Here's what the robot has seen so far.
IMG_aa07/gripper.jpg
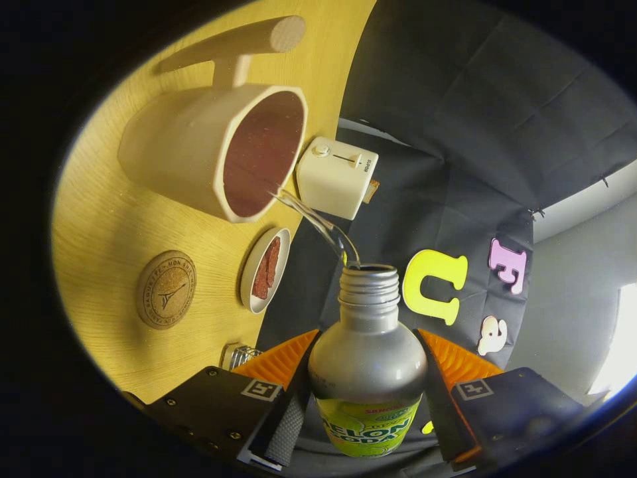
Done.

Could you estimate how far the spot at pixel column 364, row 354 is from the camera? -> 8.5 centimeters.
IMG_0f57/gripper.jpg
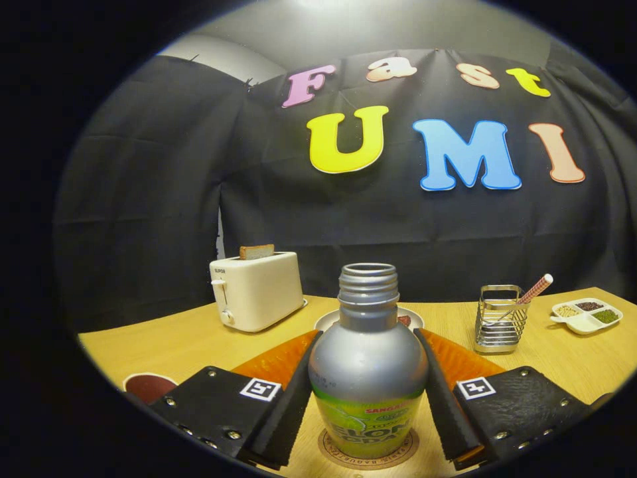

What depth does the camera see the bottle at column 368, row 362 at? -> 8.2 centimeters.
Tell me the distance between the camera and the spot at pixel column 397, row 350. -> 8.5 centimeters.
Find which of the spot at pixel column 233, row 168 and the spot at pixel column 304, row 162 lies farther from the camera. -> The spot at pixel column 233, row 168.
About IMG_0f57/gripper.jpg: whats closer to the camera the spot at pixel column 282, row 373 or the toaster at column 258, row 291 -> The spot at pixel column 282, row 373.
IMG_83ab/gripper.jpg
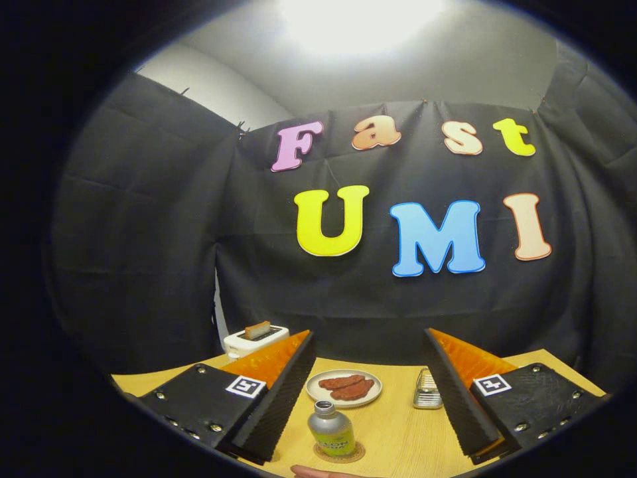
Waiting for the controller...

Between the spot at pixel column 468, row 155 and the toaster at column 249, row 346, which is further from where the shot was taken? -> The spot at pixel column 468, row 155.
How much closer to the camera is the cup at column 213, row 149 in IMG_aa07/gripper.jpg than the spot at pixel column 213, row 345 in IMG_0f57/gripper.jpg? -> 27.8 centimeters.
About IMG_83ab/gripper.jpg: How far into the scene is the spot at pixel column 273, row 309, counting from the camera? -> 88.2 centimeters.
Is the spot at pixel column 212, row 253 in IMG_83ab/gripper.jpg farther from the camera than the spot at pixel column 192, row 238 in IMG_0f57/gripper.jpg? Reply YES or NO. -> YES.
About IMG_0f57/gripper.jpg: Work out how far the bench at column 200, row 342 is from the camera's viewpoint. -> 34.8 centimeters.
